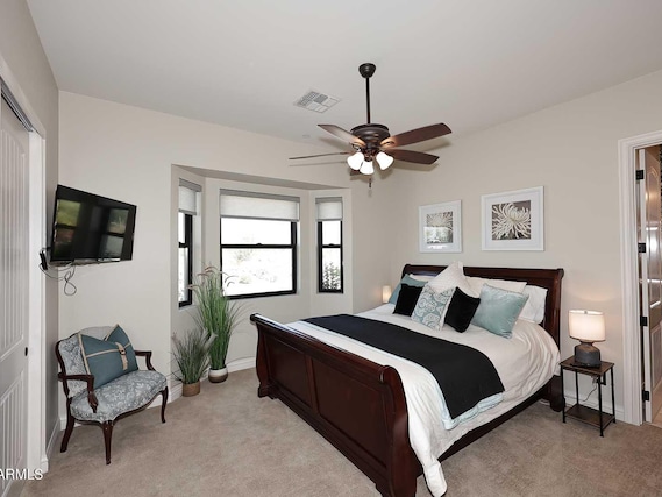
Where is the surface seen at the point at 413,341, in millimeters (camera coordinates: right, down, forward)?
(683, 769, 2757)

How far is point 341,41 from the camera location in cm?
233

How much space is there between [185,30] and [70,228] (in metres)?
1.61

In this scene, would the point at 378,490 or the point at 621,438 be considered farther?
the point at 621,438

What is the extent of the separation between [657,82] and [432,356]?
9.79 feet

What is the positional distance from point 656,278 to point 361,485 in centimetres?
346

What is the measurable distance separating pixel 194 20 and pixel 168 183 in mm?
1754

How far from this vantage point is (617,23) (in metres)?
2.18

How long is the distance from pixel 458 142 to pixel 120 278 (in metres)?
4.19

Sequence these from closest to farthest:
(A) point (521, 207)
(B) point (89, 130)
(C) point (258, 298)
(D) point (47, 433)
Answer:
1. (D) point (47, 433)
2. (B) point (89, 130)
3. (A) point (521, 207)
4. (C) point (258, 298)

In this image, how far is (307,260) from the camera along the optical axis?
500 cm

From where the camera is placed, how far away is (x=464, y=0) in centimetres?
195

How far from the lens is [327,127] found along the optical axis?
2.28 metres

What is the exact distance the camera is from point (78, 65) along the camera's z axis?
2.62 m

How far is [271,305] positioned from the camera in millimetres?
4686

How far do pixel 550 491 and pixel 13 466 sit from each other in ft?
10.9

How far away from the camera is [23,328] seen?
2237 millimetres

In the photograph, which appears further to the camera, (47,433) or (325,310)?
(325,310)

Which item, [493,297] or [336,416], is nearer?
[336,416]

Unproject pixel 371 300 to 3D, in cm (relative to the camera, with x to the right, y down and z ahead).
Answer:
(62, 79, 506)

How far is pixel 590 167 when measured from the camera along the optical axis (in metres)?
3.19

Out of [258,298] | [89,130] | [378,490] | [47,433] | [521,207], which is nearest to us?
[378,490]

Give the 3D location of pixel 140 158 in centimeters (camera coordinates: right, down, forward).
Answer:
(-191, -90, 333)
